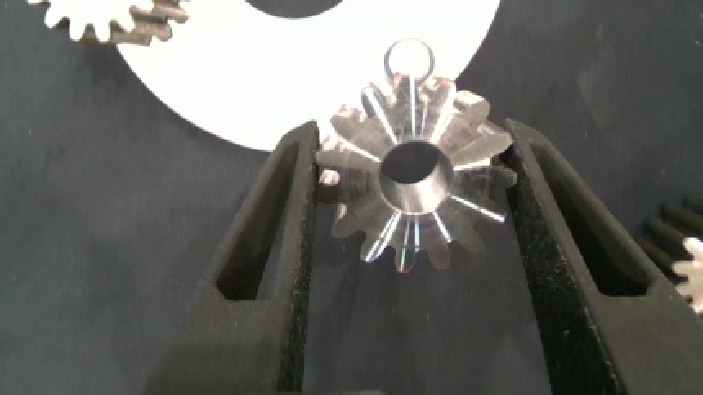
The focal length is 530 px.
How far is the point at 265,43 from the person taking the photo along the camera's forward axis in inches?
6.78

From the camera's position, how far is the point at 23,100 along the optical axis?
0.191 m

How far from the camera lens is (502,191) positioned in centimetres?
10.8

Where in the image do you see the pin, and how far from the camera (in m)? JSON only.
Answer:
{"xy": [411, 59], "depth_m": 0.170}

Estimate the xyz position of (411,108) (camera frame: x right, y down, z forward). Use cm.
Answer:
(1.2, -1.7, 10.1)

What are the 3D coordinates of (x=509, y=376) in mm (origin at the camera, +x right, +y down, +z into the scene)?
(60, 67, 203)

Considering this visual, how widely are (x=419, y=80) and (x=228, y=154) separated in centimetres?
10.7

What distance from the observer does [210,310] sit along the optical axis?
7.6 centimetres

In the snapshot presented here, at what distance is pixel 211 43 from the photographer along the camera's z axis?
0.566 feet

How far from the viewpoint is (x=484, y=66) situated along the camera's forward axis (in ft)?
0.577

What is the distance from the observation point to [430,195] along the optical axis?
0.107m

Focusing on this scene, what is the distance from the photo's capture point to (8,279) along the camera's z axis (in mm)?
209

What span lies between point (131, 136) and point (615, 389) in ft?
0.572

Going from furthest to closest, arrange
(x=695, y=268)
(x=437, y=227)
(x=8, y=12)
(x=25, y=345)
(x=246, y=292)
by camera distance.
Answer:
1. (x=25, y=345)
2. (x=8, y=12)
3. (x=695, y=268)
4. (x=437, y=227)
5. (x=246, y=292)

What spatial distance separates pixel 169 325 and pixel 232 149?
0.244ft

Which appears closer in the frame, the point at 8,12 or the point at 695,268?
the point at 695,268

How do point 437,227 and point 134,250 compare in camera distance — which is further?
point 134,250

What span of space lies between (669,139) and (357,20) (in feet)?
0.373
